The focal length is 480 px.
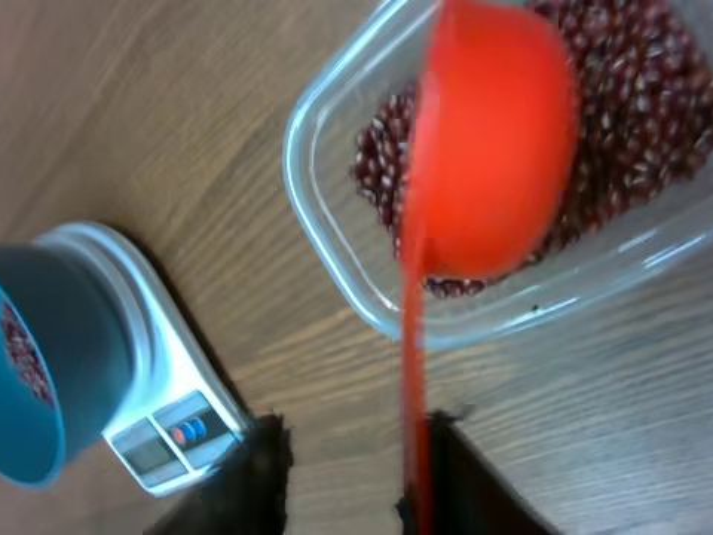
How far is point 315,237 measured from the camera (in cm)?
19.6

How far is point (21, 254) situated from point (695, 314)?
0.37 metres

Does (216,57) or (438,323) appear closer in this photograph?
(438,323)

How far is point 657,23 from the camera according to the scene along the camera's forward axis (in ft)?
0.54

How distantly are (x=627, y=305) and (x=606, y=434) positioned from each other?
68mm

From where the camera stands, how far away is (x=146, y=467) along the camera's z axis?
0.40m

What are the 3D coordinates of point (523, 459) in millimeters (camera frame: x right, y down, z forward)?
(91, 105, 261)

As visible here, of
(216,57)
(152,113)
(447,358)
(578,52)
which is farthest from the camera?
(152,113)

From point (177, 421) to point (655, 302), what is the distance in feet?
1.06

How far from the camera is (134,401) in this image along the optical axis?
13.89 inches

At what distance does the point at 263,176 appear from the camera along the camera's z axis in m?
0.29

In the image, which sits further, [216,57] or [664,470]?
[216,57]

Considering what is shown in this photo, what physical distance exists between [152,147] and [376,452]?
25.3cm

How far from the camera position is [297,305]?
30.7cm

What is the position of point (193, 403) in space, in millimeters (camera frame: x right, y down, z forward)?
(-117, 98, 348)

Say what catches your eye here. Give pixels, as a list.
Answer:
- orange-red scoop [487, 141]

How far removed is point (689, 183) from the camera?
0.16 metres

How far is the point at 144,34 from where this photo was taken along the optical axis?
1.013 feet
